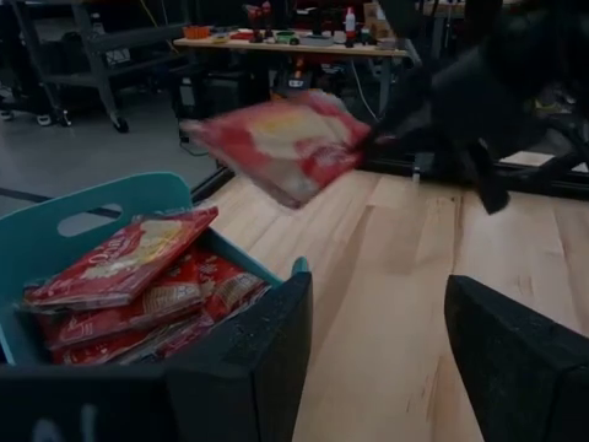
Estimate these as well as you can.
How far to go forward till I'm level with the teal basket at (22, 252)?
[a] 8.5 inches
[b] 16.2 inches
a
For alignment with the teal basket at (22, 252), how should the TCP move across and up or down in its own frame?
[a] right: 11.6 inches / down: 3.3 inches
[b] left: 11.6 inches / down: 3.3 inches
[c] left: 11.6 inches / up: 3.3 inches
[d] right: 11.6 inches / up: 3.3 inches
b
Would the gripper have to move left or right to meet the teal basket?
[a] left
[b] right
a
